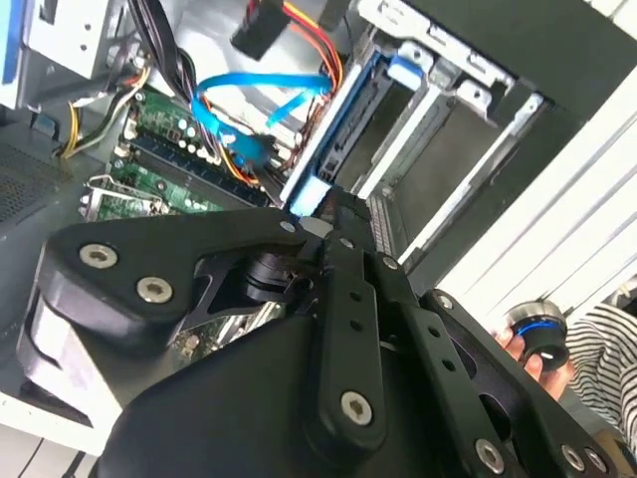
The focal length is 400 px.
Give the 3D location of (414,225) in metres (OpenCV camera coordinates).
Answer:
(0.074, -0.009, 0.297)

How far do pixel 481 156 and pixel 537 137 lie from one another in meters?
0.03

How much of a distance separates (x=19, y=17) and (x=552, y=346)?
0.50 metres

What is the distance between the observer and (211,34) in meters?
0.33

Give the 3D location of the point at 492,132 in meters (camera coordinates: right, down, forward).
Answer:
(0.092, -0.054, 0.205)

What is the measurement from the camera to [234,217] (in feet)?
0.35

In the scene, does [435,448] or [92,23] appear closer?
[435,448]

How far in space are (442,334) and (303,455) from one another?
0.163ft

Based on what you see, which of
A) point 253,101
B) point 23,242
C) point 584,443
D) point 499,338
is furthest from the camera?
point 499,338

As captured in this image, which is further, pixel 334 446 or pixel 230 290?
pixel 230 290

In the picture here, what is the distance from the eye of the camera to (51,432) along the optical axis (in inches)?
25.48

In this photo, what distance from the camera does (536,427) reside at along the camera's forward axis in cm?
8.5

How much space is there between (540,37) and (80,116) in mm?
339

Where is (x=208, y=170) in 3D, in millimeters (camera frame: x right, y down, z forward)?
(-98, -60, 358)

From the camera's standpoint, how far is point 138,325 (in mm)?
65

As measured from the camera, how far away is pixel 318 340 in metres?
0.08

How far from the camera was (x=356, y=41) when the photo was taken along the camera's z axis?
32.4 centimetres

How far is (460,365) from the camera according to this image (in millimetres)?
86

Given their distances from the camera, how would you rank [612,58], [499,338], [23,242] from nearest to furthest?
[612,58]
[23,242]
[499,338]

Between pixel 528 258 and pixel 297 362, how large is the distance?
0.42m

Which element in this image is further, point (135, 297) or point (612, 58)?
point (612, 58)

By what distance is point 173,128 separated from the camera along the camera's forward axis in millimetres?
351

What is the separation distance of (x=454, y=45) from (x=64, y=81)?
0.740ft
